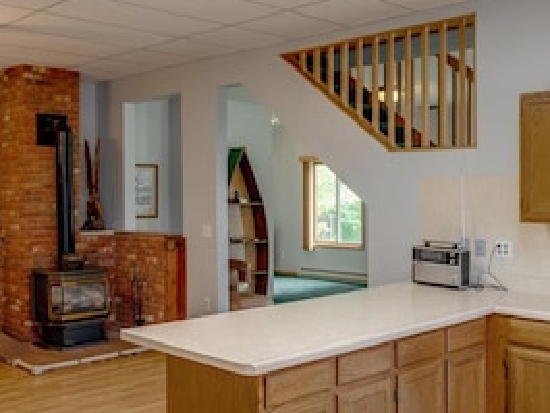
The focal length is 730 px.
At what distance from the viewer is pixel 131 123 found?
7.65 meters

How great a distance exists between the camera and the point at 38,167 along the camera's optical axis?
690 cm

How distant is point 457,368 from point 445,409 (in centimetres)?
22

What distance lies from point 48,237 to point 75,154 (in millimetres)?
836

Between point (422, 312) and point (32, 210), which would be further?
point (32, 210)

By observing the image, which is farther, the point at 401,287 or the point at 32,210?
the point at 32,210

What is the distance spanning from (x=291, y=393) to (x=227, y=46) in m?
3.80

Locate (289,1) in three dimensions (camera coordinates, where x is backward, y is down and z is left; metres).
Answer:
(-4.55, -1.23, -0.09)

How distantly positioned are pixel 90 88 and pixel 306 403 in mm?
5767

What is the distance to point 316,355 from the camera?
2.75m

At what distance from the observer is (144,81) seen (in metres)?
7.19

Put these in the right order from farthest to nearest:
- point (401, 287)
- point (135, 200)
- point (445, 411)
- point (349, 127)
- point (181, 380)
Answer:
point (135, 200), point (349, 127), point (401, 287), point (445, 411), point (181, 380)

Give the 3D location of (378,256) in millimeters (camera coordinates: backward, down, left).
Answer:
(-5105, 354, -722)

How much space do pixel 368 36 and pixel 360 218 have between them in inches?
265

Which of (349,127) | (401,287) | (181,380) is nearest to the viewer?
(181,380)

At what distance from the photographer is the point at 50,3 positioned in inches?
180

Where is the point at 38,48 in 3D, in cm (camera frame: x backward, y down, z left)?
(-599, -126, 190)

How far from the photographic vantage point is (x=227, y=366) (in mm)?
2564

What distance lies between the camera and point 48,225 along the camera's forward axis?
6.96 meters

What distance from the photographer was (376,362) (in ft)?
10.1

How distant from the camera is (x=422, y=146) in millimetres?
4850

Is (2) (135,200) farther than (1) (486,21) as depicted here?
Yes

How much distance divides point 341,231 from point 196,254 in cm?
559
